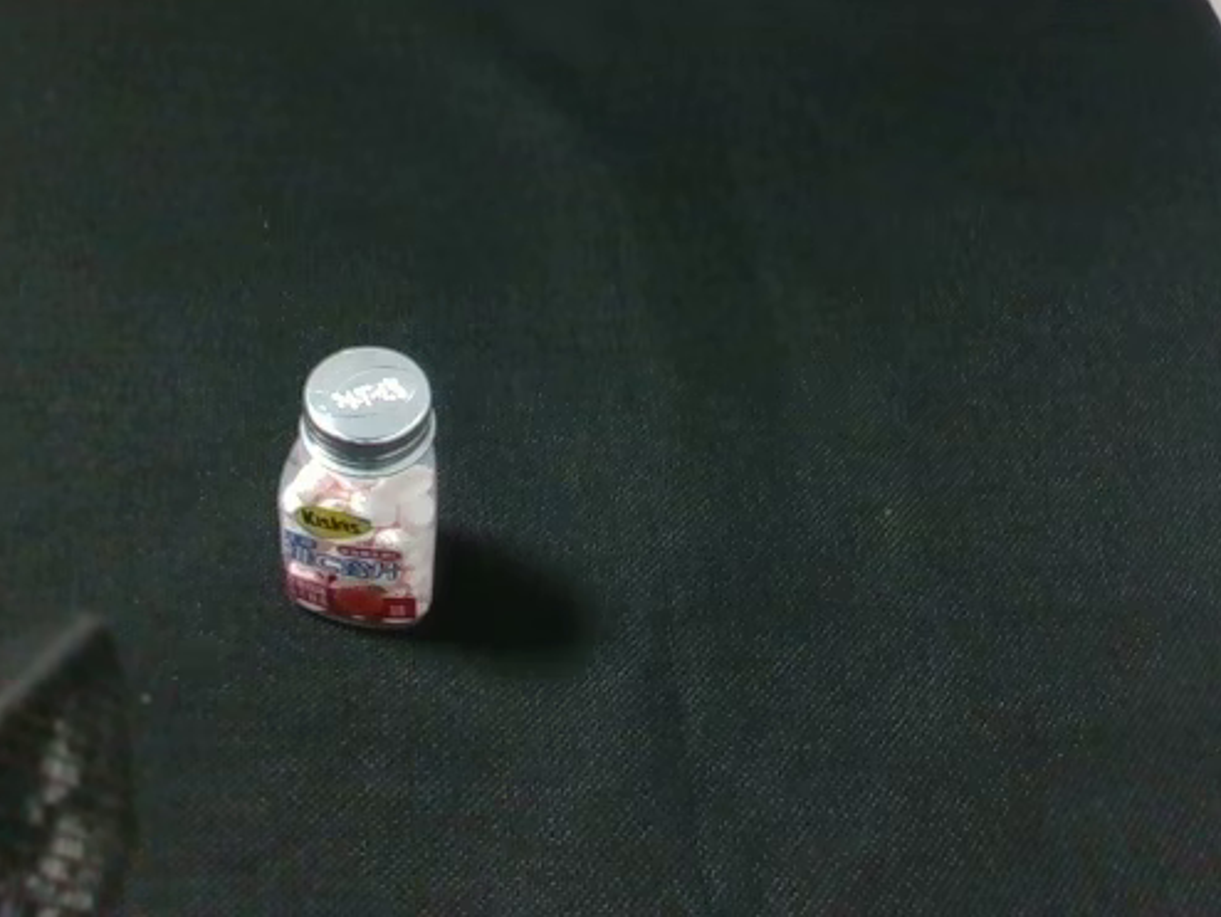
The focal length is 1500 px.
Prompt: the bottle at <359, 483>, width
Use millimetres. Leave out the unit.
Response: 40

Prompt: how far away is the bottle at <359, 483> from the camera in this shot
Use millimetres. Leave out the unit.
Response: 372

